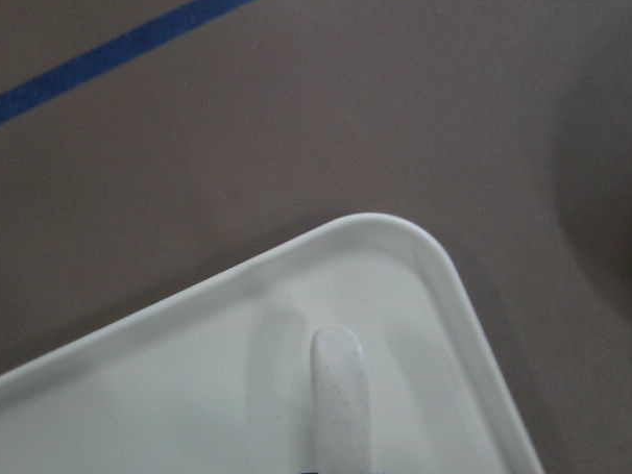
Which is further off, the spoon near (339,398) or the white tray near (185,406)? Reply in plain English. Checking the spoon near (339,398) against the white tray near (185,406), the farther from the camera turns out to be the white tray.
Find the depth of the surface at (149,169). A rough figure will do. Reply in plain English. The camera is separated from the surface at (149,169) by 18 cm.
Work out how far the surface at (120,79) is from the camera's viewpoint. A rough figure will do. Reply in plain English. The surface at (120,79) has a depth from the camera of 18 cm.
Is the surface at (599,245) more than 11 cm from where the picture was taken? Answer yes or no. yes
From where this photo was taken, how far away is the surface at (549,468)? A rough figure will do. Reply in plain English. The surface at (549,468) appears at a camera distance of 18 cm.
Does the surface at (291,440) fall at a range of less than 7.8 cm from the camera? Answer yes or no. no
